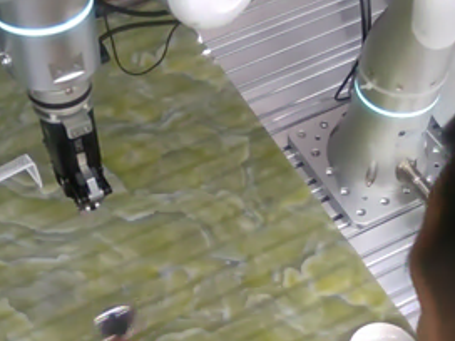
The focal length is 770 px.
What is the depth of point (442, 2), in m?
0.924
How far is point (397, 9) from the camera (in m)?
0.977
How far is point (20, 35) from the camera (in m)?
0.734
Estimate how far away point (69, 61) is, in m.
0.755
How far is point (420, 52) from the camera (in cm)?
100.8
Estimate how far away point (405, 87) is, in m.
1.065
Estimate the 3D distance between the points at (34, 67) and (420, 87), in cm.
56.1
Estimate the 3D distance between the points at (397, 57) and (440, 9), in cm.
10.3
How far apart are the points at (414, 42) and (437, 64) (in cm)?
6.1
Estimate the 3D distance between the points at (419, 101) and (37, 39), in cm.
58.5
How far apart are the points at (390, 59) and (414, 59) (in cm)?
3.2
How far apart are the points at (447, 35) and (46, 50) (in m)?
0.537
